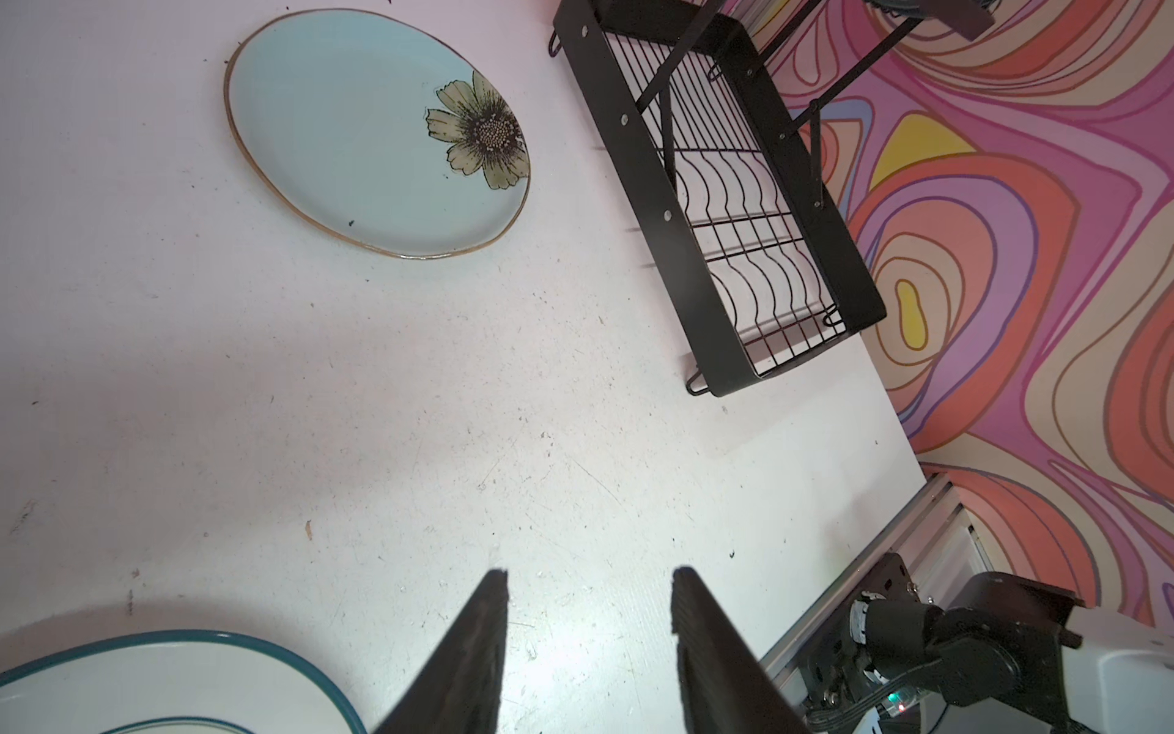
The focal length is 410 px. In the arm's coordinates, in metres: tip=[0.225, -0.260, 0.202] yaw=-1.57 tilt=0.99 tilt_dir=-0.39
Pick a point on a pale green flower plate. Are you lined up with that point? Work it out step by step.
Pale green flower plate: pixel (376, 133)
Where the gripper would land if it went straight down: (431, 569)
Offset right in the image ~ -0.082 m
Offset up in the image ~ 0.281 m
Image right, in the arm's axes = (cos(yaw), sin(yaw)) = (cos(-1.57), sin(-1.57)) = (0.001, -1.000)
Image up, in the arm's axes = (-sin(yaw), cos(yaw)) = (1.000, 0.001)
Move = offset right * image right + offset up * image up = -0.082 * (0.001, -1.000) + 0.281 * (1.000, 0.001) = (0.281, 0.082) m
Target = tip + move = (0.225, -0.260) + (0.281, 0.082) = (0.506, -0.178) m
Length of the move = sqrt(0.281**2 + 0.082**2) = 0.293 m
Lined up (within 0.02 m)? 0.293 >= 0.02, so no
